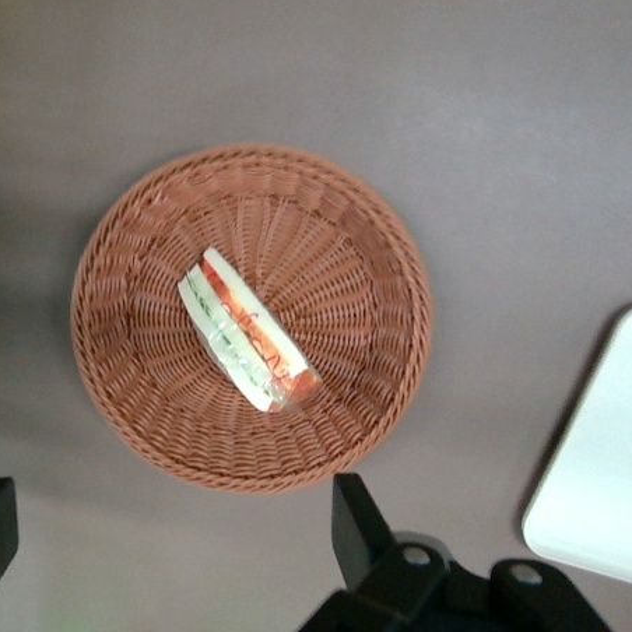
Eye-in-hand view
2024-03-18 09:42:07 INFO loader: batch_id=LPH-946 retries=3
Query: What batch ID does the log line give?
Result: The batch ID is LPH-946.
Query: Tell me the width of the basket at (129, 381) in the real world. In inches, please. Number only.
Result: 11.5
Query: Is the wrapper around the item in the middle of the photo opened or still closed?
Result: Still closed
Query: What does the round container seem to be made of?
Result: It seems to be made of woven wicker or a wicker-like material.
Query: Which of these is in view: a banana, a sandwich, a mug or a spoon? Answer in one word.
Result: Sandwich
